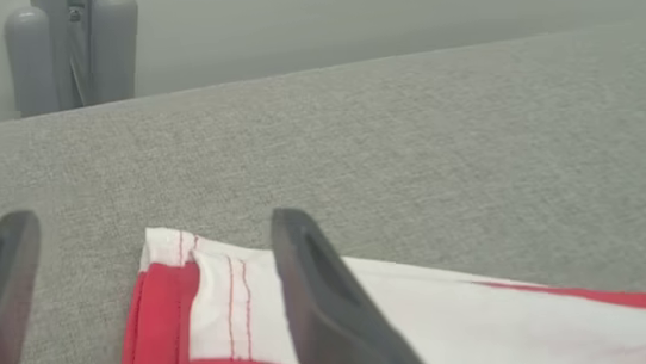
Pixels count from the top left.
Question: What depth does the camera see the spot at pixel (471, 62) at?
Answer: approximately 0.334 metres

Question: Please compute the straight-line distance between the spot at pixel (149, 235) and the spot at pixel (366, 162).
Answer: approximately 0.099 metres

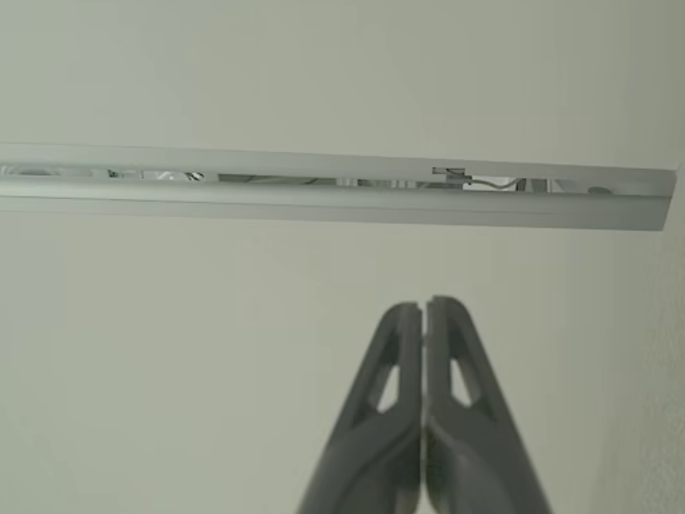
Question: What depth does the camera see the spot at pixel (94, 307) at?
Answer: approximately 0.819 metres

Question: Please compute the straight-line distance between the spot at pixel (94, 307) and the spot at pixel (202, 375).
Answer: approximately 0.150 metres

